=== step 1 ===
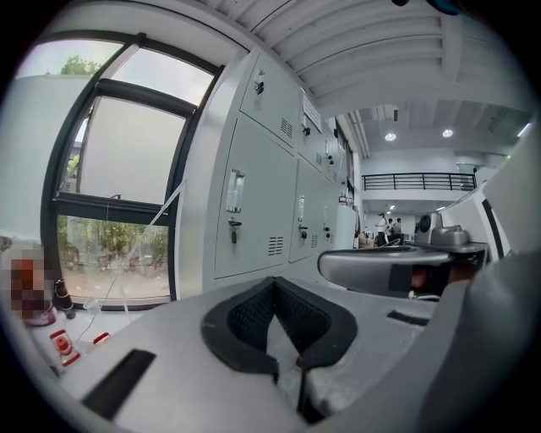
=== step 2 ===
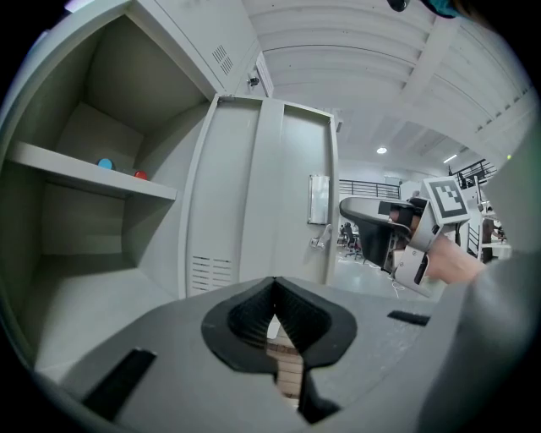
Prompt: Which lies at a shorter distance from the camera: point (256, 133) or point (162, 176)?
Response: Point (256, 133).

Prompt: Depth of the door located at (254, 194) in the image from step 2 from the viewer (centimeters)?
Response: About 19.4 cm.

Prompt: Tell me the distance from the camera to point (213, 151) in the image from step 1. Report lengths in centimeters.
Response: About 27.6 cm.

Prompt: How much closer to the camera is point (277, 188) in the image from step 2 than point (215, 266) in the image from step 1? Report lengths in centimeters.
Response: 6.4 cm.

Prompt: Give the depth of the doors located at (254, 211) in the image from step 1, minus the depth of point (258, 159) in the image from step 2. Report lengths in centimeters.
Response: 14.9 cm.

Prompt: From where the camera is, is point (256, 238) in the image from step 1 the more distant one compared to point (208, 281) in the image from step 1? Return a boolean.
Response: True

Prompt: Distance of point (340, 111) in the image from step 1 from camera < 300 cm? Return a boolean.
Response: True

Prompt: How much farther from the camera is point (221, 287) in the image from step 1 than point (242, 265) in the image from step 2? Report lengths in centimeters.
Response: 9.7 cm.

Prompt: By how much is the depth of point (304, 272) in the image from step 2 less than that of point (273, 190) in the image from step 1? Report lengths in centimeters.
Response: 18.8 cm.

